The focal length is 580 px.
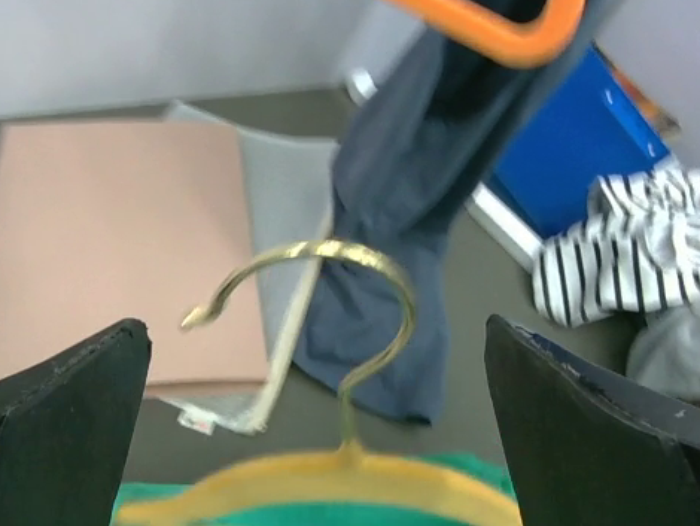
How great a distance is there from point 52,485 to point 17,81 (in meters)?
0.58

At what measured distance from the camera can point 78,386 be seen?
0.10 metres

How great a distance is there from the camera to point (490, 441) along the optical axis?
0.52m

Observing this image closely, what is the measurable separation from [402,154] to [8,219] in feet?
1.17

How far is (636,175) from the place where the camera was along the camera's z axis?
75.9 cm

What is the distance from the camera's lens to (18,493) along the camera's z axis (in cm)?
8.4

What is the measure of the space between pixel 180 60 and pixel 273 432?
0.41 metres

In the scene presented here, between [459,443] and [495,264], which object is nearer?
[459,443]

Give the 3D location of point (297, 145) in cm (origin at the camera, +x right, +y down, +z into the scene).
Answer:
(-6.0, -13.1, 64.6)

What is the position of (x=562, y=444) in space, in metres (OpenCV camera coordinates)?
(0.037, 0.032, 0.104)

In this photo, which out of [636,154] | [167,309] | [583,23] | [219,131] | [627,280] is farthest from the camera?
[636,154]

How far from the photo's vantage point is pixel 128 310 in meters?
0.47

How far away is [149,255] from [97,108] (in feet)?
0.74

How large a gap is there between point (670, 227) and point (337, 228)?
1.062 feet

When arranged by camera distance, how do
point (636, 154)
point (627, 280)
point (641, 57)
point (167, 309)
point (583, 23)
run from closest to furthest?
1. point (583, 23)
2. point (167, 309)
3. point (627, 280)
4. point (636, 154)
5. point (641, 57)

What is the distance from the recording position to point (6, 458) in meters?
0.08

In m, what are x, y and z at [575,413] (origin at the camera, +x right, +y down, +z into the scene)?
(0.037, 0.025, 0.098)

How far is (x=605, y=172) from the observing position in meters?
0.75

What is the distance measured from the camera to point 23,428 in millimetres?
85

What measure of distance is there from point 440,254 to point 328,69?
0.31m

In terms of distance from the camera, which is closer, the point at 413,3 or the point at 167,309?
the point at 413,3

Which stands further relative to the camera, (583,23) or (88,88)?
(88,88)

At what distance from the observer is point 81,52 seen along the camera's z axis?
56.4 centimetres
